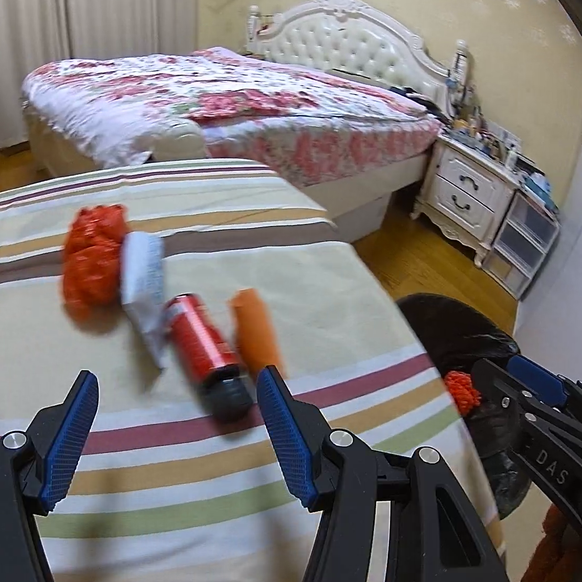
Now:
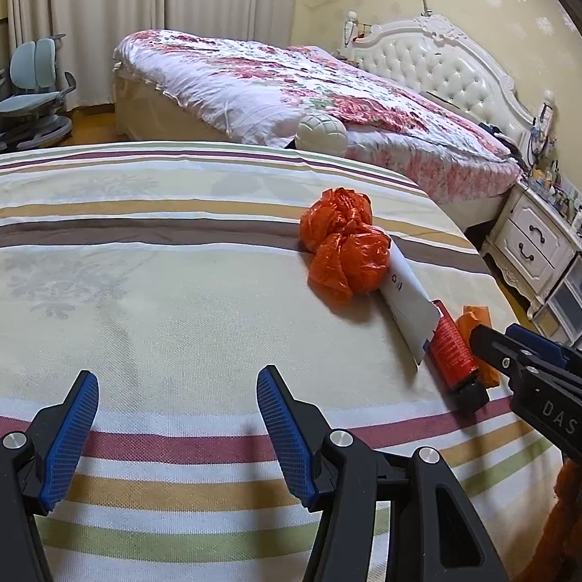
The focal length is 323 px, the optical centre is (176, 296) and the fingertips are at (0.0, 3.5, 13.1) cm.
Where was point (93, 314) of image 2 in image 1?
out of view
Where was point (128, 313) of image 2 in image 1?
out of view
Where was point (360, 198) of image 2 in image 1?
[109, 212]
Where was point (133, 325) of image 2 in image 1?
out of view
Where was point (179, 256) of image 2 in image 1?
out of view
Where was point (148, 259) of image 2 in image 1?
out of view
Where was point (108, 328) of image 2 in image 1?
out of view
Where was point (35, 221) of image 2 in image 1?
out of view
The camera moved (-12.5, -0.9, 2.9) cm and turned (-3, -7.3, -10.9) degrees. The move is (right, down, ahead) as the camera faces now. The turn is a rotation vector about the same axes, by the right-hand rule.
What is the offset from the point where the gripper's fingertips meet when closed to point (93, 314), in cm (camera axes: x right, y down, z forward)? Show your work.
In image 1: out of view, so can't triangulate
Depth by eye ≈ 16.5 cm
Right of the camera ≈ -4.4 cm
Down from the camera ≈ 0.9 cm
Offset = (right, down, depth) - fingertips = (-4.4, 0.9, 16.5) - (0.0, 3.5, 13.1) = (-4.4, -2.6, 3.4) cm
Would the fingertips close on that exact spot? no
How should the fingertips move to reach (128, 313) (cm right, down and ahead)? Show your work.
In image 1: out of view, so can't triangulate
Depth by eye ≈ 16.5 cm
Right of the camera = (x - centre x) * depth / focal length = (128 - 176) * 16.5 / 323 = -2.5 cm
Down from the camera = (y - centre y) * depth / focal length = (313 - 296) * 16.5 / 323 = 0.9 cm
Offset = (right, down, depth) - fingertips = (-2.5, 0.9, 16.5) - (0.0, 3.5, 13.1) = (-2.5, -2.6, 3.4) cm
Would the fingertips close on that exact spot? no
